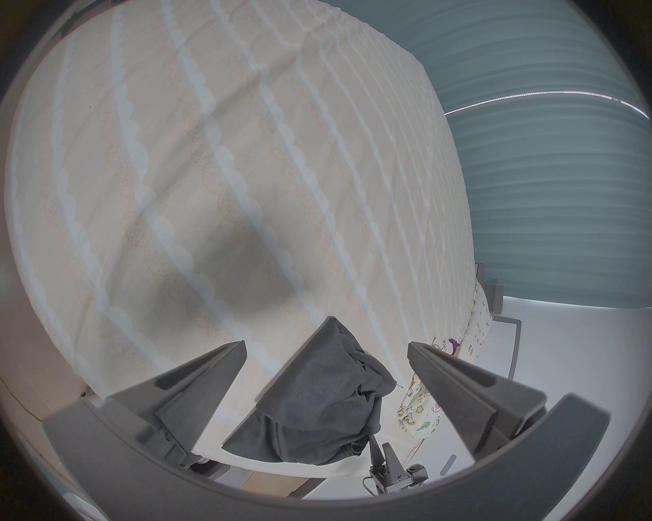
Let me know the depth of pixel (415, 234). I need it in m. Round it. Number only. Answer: 0.36
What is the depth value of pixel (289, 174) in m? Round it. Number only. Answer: 0.17
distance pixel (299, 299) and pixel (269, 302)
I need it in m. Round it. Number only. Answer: 0.03
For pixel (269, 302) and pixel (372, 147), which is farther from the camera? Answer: pixel (372, 147)
